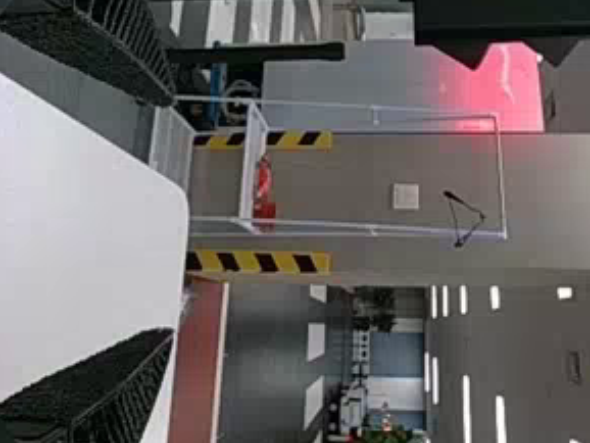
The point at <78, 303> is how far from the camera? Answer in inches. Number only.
15.0
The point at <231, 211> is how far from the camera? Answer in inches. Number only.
88.6
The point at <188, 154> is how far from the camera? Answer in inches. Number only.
90.9
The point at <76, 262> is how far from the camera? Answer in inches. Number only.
14.9
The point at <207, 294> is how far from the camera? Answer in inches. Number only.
111.4
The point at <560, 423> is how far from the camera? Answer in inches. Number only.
149.0
